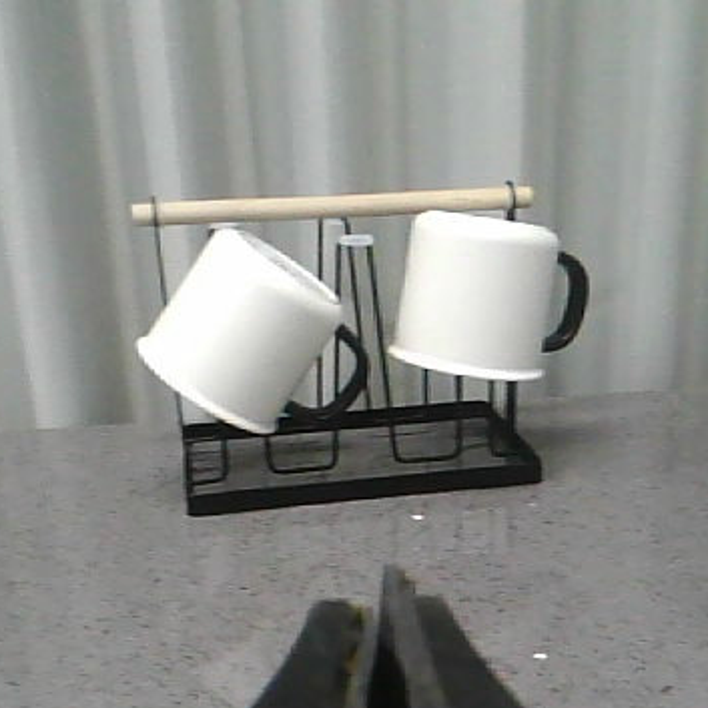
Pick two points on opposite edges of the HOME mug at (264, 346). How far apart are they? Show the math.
Physical size: about 12.4 cm
Opposite edges: (180, 287), (347, 404)
Size in pixels = sqrt((347 - 180)^2 + (404 - 287)^2) = 204 px
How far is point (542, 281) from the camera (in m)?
0.568
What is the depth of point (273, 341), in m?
0.543
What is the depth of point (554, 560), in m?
0.541
